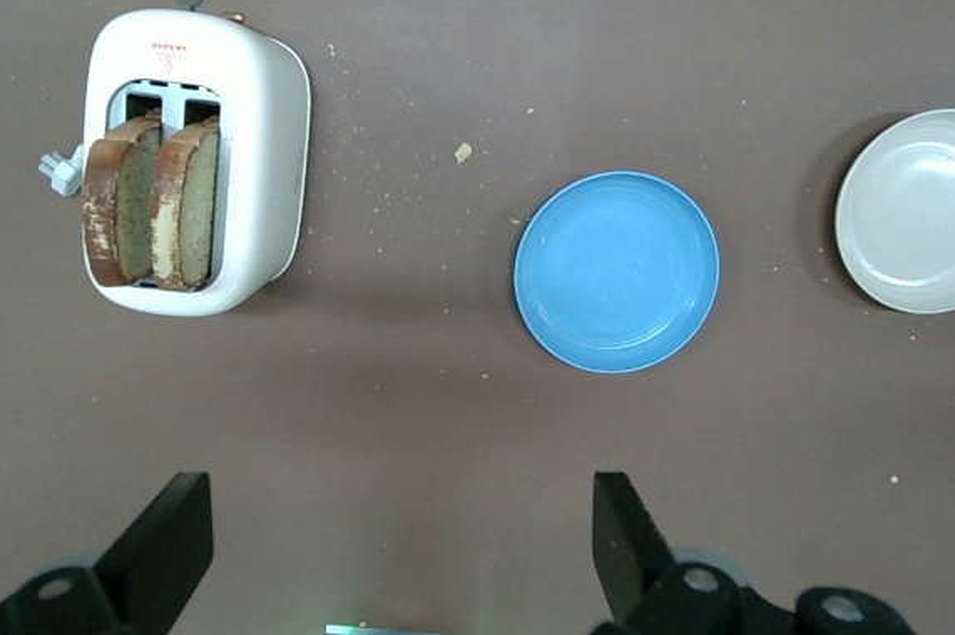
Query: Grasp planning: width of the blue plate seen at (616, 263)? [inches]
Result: 7.8in.
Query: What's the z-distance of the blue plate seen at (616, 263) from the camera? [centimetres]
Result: 63.7cm.
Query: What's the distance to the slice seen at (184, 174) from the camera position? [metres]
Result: 0.395m.
